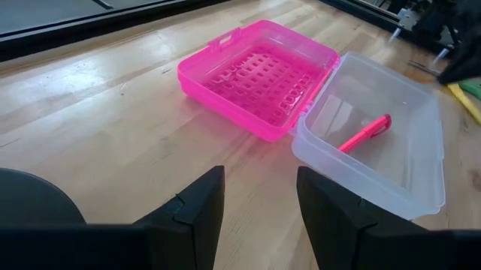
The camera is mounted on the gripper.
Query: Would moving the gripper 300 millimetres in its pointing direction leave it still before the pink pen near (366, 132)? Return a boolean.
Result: false
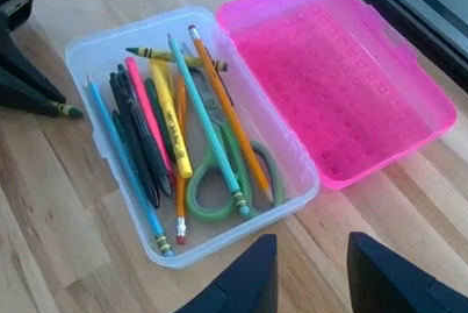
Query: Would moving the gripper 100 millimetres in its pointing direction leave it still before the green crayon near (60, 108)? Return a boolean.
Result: true
